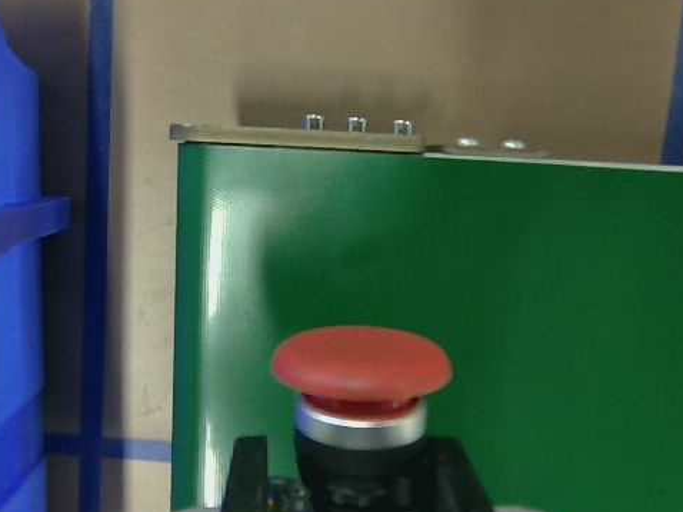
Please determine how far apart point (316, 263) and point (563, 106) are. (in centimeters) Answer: 13.2 cm
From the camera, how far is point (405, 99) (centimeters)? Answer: 27.3 cm
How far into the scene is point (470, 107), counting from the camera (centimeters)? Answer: 27.4 cm
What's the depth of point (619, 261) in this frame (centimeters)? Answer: 21.9 cm
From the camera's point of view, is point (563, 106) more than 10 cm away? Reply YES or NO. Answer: YES
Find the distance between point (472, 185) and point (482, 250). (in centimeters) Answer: 2.2 cm
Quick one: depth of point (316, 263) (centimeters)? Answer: 21.5 cm
